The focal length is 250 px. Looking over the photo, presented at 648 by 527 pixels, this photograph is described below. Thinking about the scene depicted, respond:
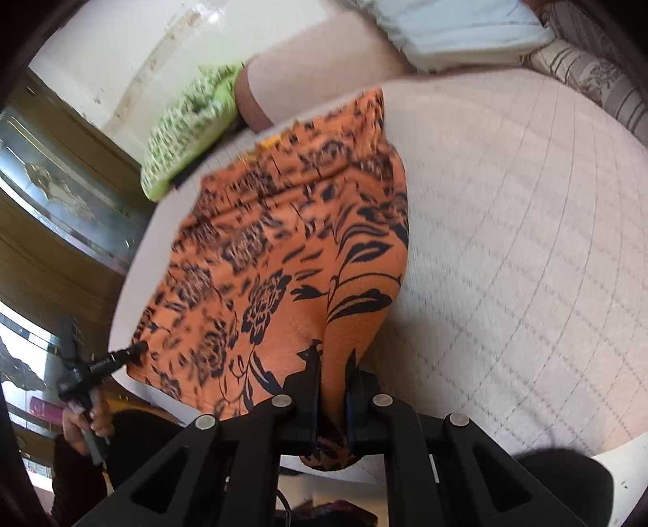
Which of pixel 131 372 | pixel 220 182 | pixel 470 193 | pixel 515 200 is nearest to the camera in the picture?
pixel 515 200

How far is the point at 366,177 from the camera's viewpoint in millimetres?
239

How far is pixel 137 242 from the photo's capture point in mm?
1022

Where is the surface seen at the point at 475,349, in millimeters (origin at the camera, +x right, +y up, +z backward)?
(102, -44, -148)

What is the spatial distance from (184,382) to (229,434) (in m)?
0.270

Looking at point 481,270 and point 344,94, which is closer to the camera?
point 481,270

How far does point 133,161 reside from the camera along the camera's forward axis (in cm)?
93.6

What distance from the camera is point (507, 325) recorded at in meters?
0.142

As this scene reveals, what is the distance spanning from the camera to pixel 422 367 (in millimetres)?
163

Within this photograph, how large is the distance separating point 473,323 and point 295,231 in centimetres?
21.1

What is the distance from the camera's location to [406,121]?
30.7 centimetres

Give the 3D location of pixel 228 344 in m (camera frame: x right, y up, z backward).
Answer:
(-0.106, -0.062, -0.245)

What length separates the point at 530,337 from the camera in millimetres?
129

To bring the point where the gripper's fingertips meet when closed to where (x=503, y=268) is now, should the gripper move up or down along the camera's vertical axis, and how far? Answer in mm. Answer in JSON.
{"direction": "up", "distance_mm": 50}

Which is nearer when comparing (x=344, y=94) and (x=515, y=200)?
(x=515, y=200)

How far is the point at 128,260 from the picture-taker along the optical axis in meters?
0.977

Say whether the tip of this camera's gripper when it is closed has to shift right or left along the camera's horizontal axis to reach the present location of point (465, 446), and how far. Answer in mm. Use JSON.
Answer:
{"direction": "right", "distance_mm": 37}

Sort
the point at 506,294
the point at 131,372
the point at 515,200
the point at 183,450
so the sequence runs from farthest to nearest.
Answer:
the point at 131,372, the point at 515,200, the point at 506,294, the point at 183,450

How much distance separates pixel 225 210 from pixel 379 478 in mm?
415

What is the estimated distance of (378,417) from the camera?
71 mm

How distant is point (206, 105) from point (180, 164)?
0.209 m

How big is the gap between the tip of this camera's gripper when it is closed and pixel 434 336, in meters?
0.085

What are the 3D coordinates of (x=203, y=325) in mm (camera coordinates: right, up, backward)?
(-160, -51, -291)

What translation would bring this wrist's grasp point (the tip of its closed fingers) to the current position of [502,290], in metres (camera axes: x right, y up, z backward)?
(0.128, 0.033, -0.024)

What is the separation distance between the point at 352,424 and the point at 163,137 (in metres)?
0.841

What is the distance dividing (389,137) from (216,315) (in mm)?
340

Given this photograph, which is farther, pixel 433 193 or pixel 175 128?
pixel 175 128
